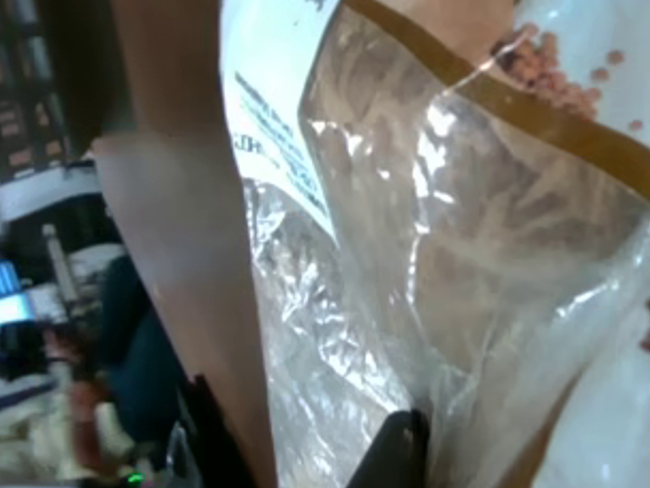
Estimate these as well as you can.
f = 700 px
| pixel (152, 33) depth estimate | 0.377m |
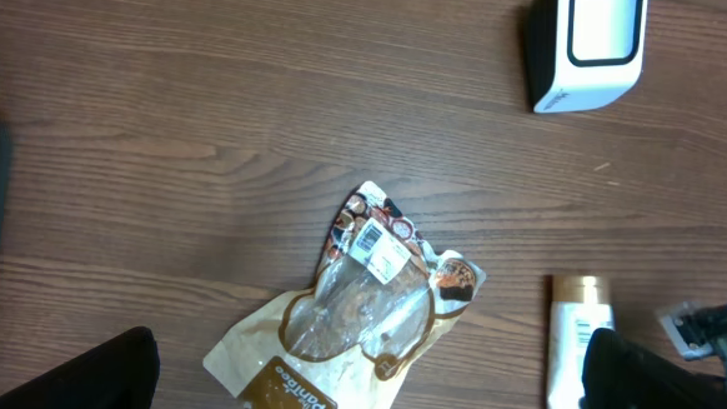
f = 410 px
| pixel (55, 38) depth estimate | 0.379m |
